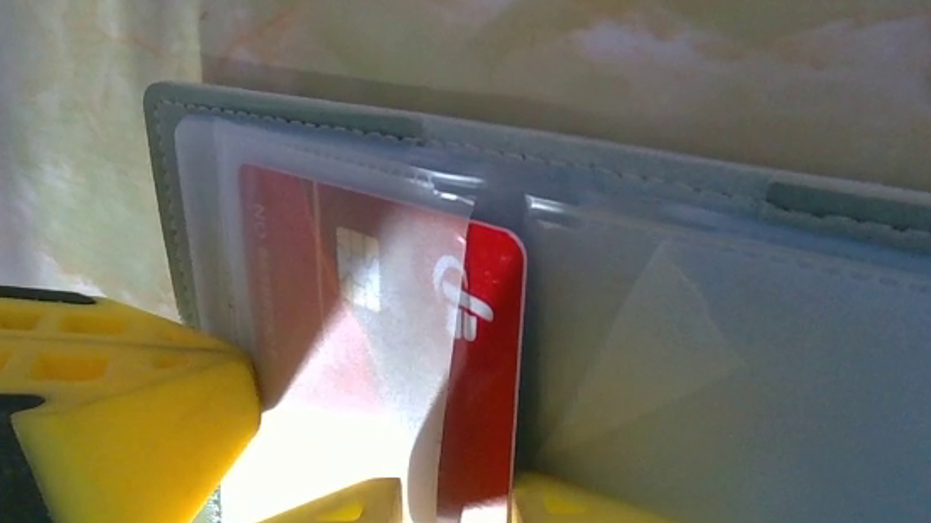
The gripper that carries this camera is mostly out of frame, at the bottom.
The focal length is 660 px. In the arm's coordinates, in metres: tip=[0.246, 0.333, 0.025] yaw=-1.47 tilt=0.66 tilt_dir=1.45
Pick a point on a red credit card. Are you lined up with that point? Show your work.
Red credit card: pixel (487, 290)
Where the gripper would land if lowered straight down: (458, 501)
Error right in the picture ≈ 0.004 m
Error up in the picture ≈ 0.034 m
Picture right, in the arm's axes = (cos(yaw), sin(yaw)) = (cos(-1.47), sin(-1.47)) = (0.101, -0.995)
Picture up, in the arm's axes = (-sin(yaw), cos(yaw)) = (0.995, 0.101)
Move = error right × picture right + error up × picture up = 0.004 × (0.101, -0.995) + 0.034 × (0.995, 0.101) = (0.034, -0.001) m
New position = tip + move = (0.246, 0.333) + (0.034, -0.001) = (0.280, 0.332) m
Distance to move = √(0.034² + (-0.001)²) = 0.034 m
Lined up (within 0.02 m)? 0.034 ≥ 0.02, so no
